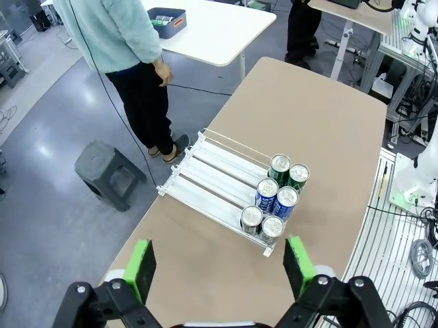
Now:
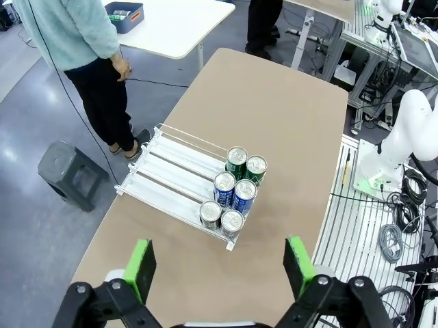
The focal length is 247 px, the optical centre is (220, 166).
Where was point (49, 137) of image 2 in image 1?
[87, 136]
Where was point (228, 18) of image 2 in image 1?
[270, 28]
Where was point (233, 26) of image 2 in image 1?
[273, 36]
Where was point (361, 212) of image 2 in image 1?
[395, 226]
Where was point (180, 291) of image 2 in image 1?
[214, 293]
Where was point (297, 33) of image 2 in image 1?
[335, 45]
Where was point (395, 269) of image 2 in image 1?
[424, 285]
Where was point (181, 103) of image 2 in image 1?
[225, 109]
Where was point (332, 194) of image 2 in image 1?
[369, 206]
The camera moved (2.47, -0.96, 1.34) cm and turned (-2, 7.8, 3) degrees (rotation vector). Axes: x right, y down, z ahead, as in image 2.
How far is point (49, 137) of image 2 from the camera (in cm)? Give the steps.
Same point in image 1: (87, 136)
Lens distortion: too large to triangulate
Depth by eye ≈ 187.8 cm
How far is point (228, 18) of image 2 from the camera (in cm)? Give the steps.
Same point in image 1: (270, 28)
Lens distortion: too large to triangulate
Depth by eye ≈ 261.3 cm
